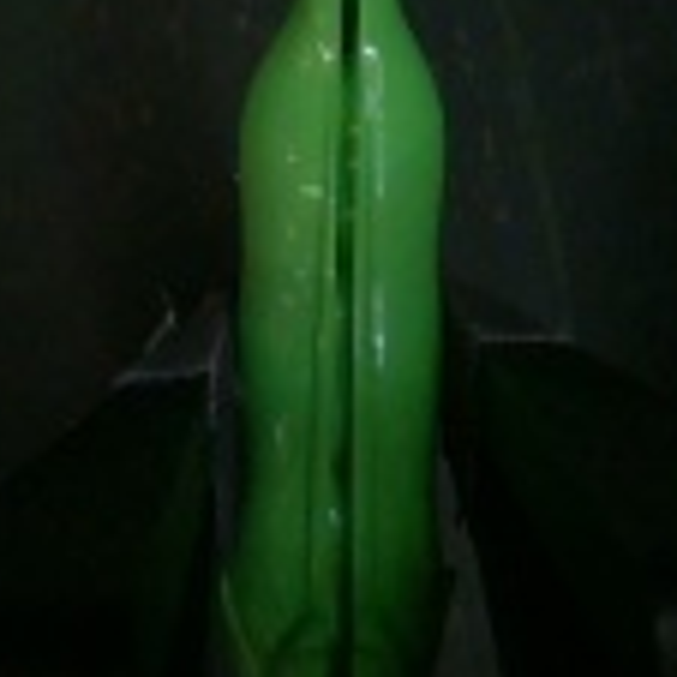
the spot at pixel [494, 266] depth estimate: 207 mm.
camera depth of the spot at pixel [80, 50]: 180 mm.
the spot at pixel [494, 32] observed depth: 202 mm.
the spot at pixel [20, 314] z-depth: 182 mm.
depth to the spot at pixel [560, 86]: 208 mm.
the spot at pixel [482, 20] camera range: 202 mm.
Euclidean the spot at pixel [8, 38]–the spot at pixel [494, 266]: 107 mm.
the spot at pixel [8, 38] z distance from camera: 176 mm.
